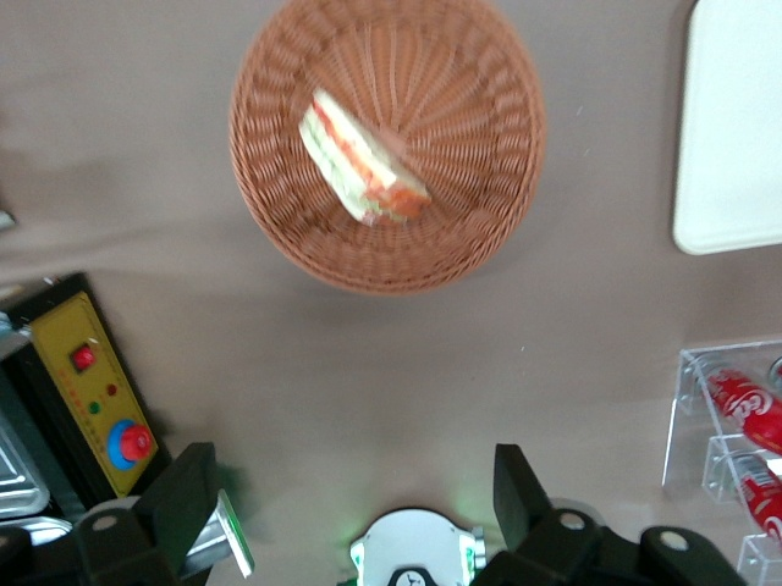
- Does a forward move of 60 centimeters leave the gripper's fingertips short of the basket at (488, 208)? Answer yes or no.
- No.
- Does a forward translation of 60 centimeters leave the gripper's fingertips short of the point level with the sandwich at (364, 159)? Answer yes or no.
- No.
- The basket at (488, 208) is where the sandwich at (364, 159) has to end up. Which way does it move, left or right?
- Right.
